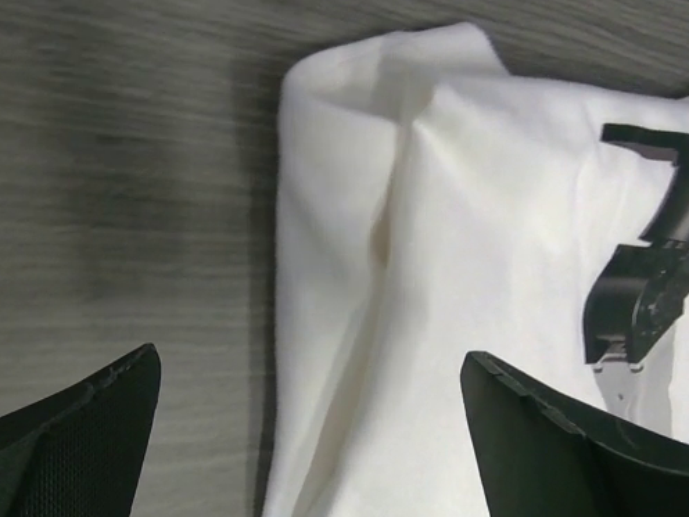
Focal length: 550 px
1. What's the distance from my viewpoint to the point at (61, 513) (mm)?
Approximately 88 mm
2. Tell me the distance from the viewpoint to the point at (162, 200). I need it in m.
Approximately 0.166 m
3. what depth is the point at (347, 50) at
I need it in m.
Approximately 0.172 m
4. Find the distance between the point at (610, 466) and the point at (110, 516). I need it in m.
Approximately 0.095 m
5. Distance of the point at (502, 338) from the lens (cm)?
Approximately 20.0 cm
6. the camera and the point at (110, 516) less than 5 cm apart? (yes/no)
No
